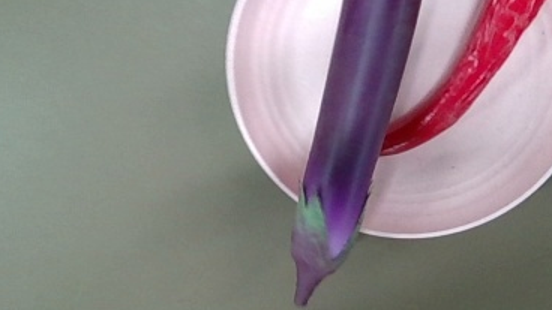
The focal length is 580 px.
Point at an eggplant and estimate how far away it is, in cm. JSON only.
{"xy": [371, 47], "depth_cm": 27.7}
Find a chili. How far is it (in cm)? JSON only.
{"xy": [483, 54], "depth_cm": 30.3}
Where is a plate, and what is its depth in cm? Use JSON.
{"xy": [453, 198], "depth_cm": 34.0}
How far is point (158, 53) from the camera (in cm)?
36.8
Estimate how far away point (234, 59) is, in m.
0.332
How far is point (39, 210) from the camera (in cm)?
41.3
